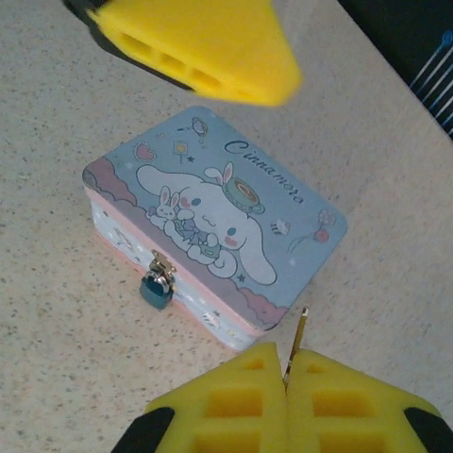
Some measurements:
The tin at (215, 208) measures 17.4cm across.
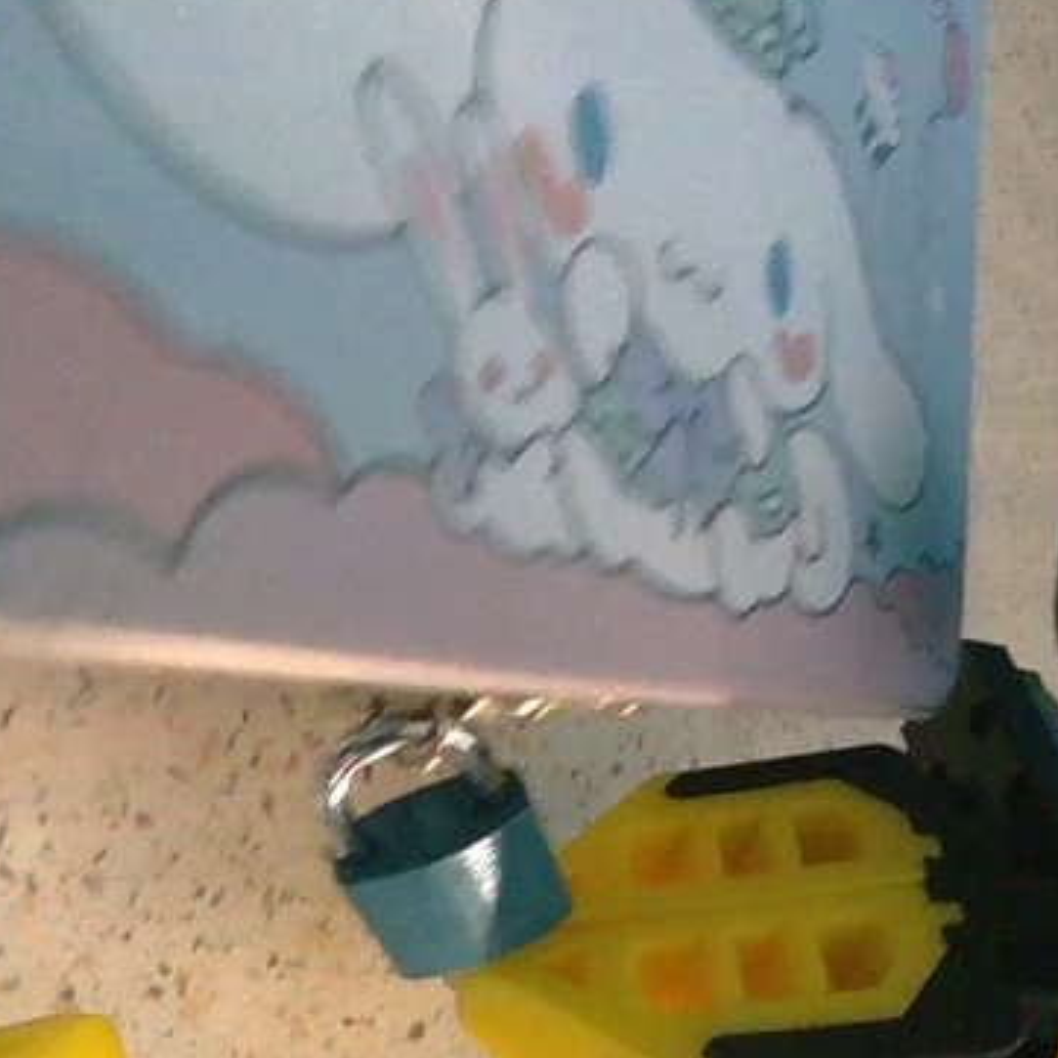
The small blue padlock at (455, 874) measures 2.4cm across.
